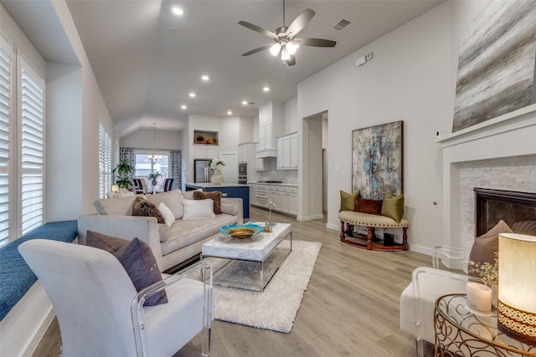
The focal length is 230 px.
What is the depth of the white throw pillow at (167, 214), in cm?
310.0
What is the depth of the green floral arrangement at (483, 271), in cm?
114.7
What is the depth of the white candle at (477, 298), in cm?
115.5
